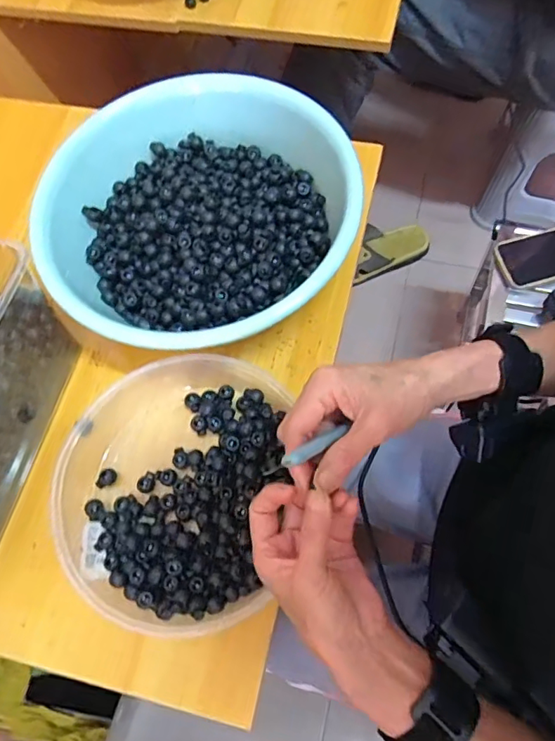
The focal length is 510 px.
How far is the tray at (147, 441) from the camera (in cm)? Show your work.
Edge pixels: (176, 355), (174, 638)
Physical span ≈ 25.2 cm
Span in pixels = √((176 - 174)² + (638 - 355)²) = 283 px
Depth = focal length × physical span / span in pixels = 510 × 25.2 / 283 = 45.4 cm
